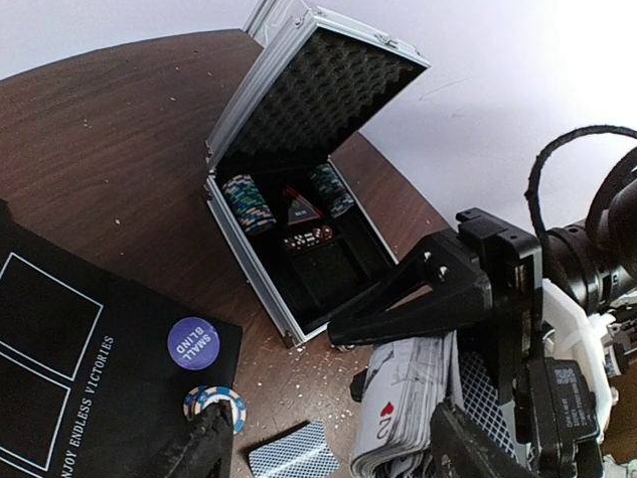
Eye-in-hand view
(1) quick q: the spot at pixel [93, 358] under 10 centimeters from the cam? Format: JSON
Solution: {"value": false}
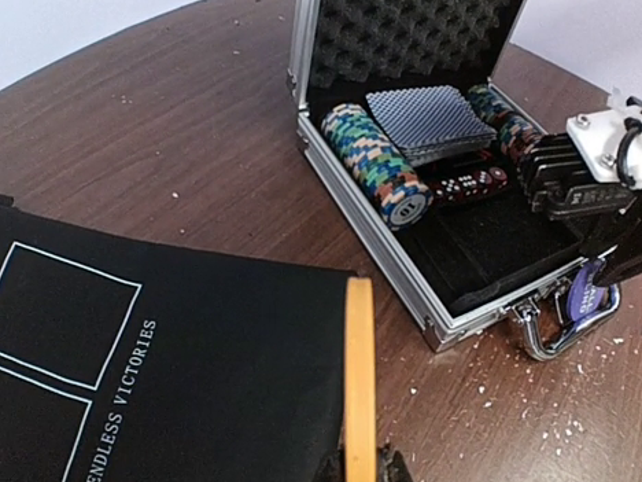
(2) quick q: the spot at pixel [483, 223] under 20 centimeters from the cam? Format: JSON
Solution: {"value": false}
